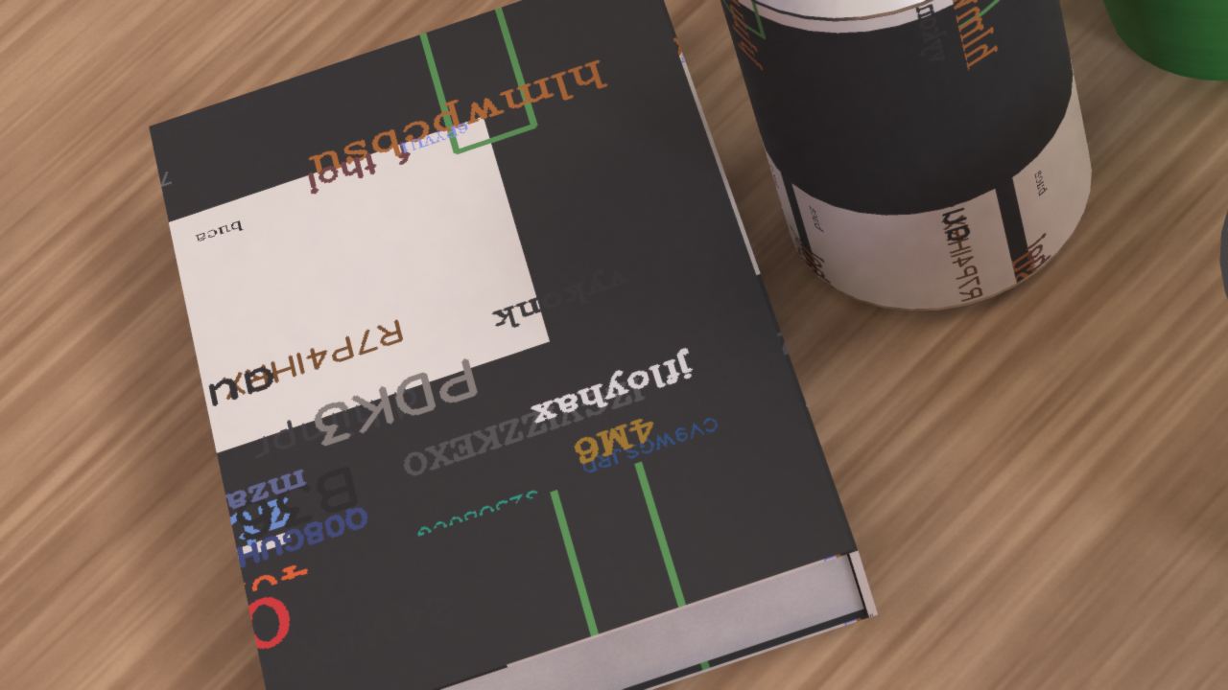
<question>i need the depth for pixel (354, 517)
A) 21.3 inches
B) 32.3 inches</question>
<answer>B</answer>
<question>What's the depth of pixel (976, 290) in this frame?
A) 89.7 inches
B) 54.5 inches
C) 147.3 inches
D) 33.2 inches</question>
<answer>D</answer>
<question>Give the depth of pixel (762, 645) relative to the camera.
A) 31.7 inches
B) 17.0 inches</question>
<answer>A</answer>
